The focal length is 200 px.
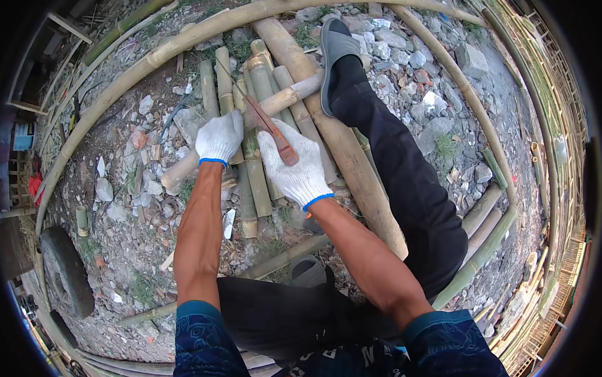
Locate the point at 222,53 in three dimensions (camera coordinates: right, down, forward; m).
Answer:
(-0.245, -0.428, 0.482)

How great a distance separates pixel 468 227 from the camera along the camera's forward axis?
1.787ft

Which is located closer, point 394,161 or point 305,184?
point 305,184

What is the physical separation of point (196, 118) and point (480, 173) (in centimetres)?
107.6

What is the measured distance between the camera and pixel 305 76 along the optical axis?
18.60 inches

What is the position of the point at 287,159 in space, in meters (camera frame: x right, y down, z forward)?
(-0.020, -0.043, 0.293)

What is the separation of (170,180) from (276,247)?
0.35 meters

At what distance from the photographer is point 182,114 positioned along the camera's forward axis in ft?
1.70

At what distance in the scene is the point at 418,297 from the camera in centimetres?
20.7

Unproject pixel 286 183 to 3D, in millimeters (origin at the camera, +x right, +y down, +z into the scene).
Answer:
(-22, -7, 301)

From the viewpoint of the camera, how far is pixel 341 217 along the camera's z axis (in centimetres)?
29.1

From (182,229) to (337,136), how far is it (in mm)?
411

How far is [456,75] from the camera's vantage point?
19.85 inches

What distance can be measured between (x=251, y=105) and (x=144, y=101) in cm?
53.6

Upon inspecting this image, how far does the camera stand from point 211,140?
0.38 meters

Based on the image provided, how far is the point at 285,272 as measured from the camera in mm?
573

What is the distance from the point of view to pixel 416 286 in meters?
0.23

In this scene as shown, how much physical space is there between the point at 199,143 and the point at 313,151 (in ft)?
0.84

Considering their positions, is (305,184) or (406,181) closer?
(305,184)

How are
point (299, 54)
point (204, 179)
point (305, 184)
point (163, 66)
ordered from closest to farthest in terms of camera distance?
point (305, 184)
point (204, 179)
point (299, 54)
point (163, 66)

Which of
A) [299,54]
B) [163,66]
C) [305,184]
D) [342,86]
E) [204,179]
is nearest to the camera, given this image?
[305,184]

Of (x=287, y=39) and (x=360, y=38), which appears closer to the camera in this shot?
(x=287, y=39)

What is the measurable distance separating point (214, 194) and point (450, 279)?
1.593ft
